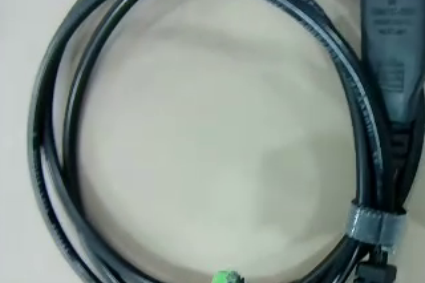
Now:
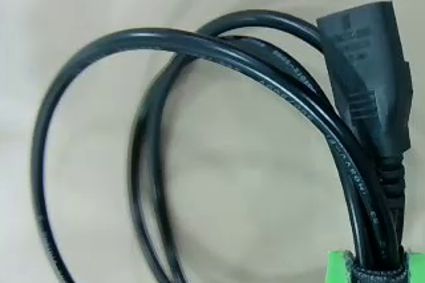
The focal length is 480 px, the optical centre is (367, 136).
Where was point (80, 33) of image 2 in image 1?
out of view
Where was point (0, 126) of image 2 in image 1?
out of view
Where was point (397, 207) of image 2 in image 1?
on the gripper
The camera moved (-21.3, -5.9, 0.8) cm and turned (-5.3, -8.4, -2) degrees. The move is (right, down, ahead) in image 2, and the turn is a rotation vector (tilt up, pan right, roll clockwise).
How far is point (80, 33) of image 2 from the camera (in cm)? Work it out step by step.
Match in image 1: out of view, so can't triangulate
Estimated depth: about 21.9 cm
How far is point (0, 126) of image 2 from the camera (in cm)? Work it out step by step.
Match in image 1: out of view, so can't triangulate
Estimated depth: about 24.8 cm
